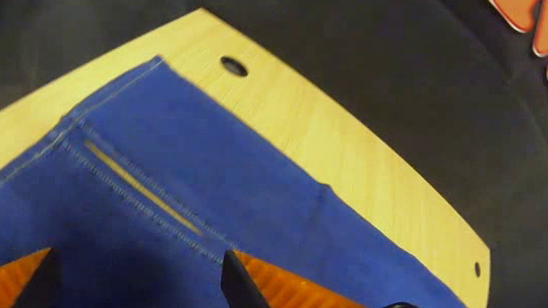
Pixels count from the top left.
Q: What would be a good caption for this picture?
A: A robot gripper's view of blue fabric lying across a pale board.
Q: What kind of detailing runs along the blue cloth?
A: Pale lines of stitching
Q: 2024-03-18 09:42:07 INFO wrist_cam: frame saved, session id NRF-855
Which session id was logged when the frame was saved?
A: The logged session id was NRF-855.
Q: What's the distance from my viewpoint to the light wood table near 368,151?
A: 64.5 centimetres
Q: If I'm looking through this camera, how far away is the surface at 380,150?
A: 68.9 centimetres
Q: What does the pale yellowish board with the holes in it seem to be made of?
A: It seems to be made of light-coloured wood.
